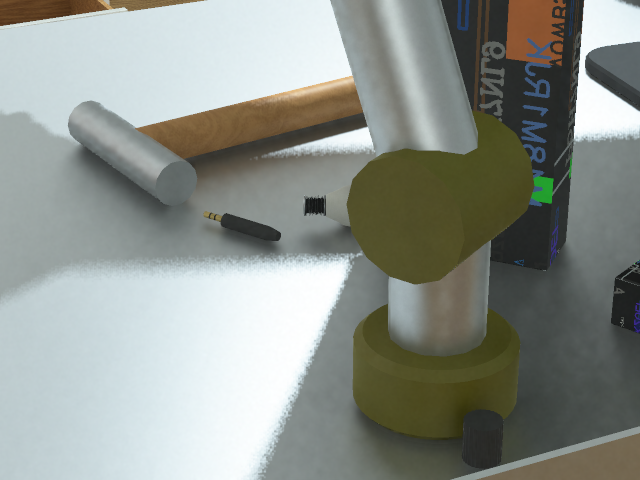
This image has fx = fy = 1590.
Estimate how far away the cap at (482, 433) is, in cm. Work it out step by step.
Physical size ≈ 2.5 cm
Opposite edges: (481, 468), (484, 409)
Apparent size = √((484 − 481)² + (468 − 409)²) = 59 px
Distance = focal length × physical size ÷ apparent size = 1590 × 2.5 ÷ 59 = 67.4 cm
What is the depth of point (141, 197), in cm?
90.4
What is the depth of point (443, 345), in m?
0.675
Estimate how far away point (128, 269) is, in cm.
82.5
